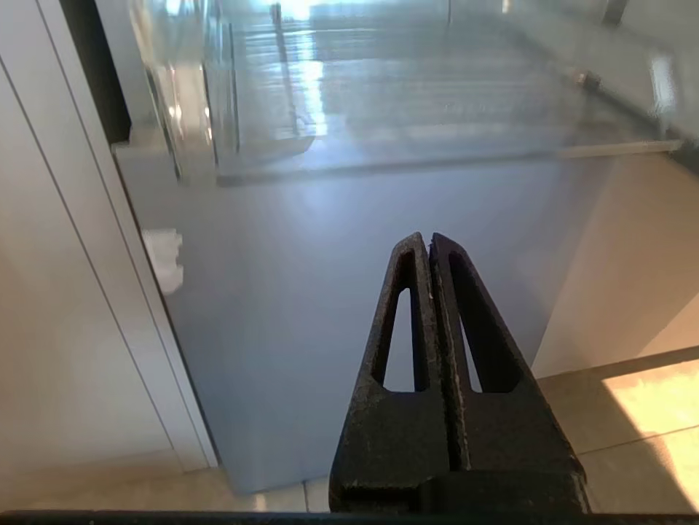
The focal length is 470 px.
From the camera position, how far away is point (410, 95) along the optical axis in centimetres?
58.5

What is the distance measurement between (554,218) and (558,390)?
67.3 centimetres

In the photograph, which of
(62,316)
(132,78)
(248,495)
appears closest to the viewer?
(132,78)

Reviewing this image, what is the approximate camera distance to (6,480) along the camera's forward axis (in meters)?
0.927

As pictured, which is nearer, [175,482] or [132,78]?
[132,78]

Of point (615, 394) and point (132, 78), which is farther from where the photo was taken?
point (615, 394)

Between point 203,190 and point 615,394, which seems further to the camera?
point 615,394

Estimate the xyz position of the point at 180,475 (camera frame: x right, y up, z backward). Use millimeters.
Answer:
(-366, -466, -1054)

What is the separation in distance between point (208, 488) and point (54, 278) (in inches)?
23.06

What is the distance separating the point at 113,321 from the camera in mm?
756

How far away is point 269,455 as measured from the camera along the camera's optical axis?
0.960 metres

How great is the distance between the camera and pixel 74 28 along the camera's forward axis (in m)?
0.507

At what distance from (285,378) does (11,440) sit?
1.632 ft

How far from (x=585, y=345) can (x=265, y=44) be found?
0.885 metres

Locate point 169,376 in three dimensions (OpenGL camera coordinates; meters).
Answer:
(-0.318, -0.203, -0.862)

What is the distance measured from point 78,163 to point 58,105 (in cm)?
7.2

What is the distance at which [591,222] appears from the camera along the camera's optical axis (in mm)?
751

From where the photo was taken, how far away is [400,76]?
1.960 ft

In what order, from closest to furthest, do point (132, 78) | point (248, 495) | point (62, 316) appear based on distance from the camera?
point (132, 78), point (62, 316), point (248, 495)

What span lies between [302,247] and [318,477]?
26.24 inches

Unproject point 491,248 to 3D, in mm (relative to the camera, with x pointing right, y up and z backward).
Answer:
(229, 23, -735)

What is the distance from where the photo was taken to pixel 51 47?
512mm

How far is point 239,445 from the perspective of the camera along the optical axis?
2.984 feet
